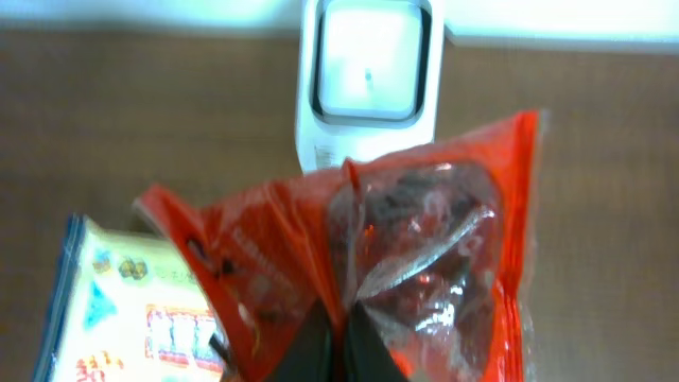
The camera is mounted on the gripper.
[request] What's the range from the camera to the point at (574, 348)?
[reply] I'd say 24.6 cm.
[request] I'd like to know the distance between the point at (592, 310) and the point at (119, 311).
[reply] Around 33.5 cm, point to point.
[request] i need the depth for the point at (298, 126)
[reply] Close to 23.0 cm.
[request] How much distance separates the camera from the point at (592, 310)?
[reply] Around 25.1 cm.
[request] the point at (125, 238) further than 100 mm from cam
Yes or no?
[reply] Yes
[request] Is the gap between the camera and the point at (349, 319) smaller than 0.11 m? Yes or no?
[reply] Yes
